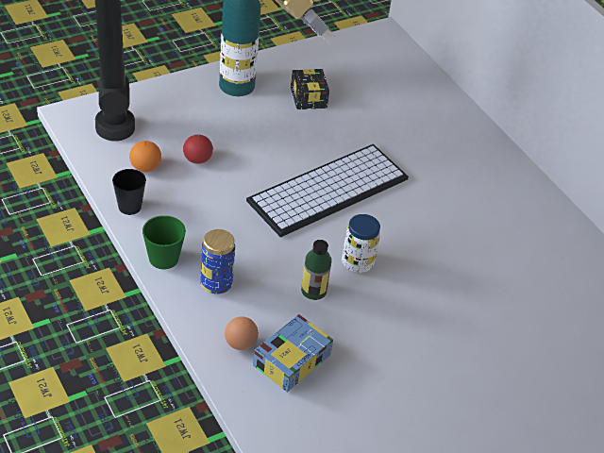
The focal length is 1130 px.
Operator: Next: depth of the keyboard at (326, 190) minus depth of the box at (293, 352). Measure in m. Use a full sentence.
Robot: The camera's distance to the keyboard at (326, 190) is greater than its distance to the box at (293, 352) by 0.37 m.
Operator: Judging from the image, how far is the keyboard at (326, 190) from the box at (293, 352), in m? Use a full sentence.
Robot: The keyboard at (326, 190) and the box at (293, 352) are 0.50 m apart.
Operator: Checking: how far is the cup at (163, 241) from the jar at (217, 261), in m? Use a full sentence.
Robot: From the cup at (163, 241) to the jar at (217, 261) it is 0.19 m.
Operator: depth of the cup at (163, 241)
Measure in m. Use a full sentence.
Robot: The camera depth at the cup at (163, 241) is 2.35 m.
